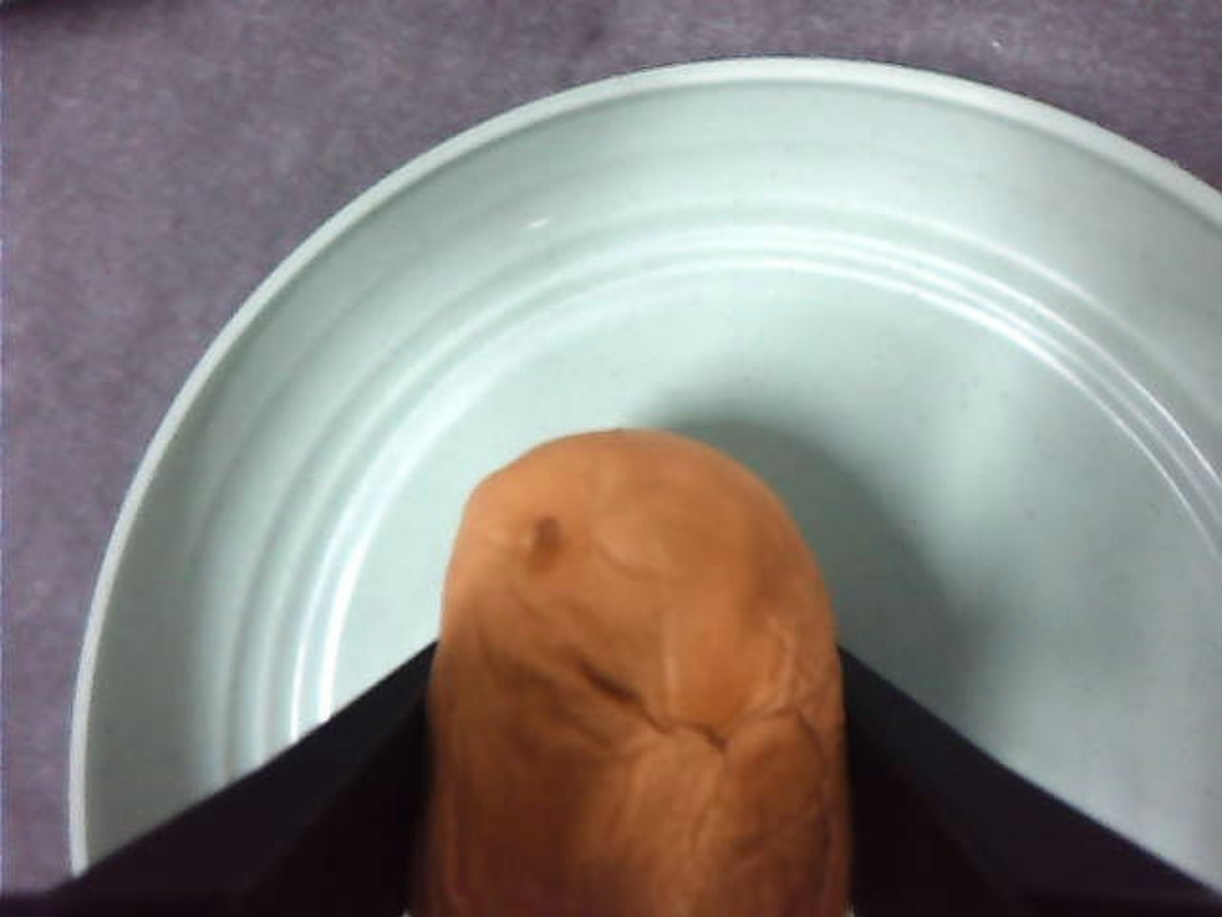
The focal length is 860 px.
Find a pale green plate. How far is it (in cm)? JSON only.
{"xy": [909, 287], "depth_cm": 13.1}
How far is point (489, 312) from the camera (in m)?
0.146
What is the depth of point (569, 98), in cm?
13.3
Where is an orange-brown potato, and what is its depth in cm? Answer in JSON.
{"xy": [638, 711], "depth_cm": 8.7}
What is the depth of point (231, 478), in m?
0.149
